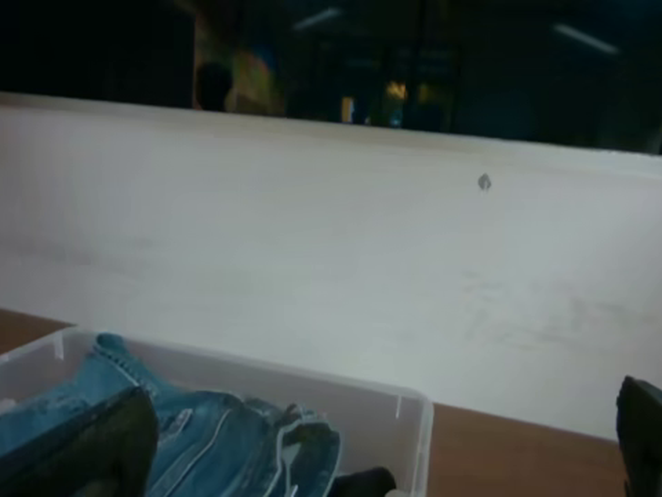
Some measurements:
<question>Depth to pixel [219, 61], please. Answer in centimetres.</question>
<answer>71.0</answer>
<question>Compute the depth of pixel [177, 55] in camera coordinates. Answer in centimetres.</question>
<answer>72.9</answer>
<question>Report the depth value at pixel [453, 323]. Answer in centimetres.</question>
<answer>64.1</answer>
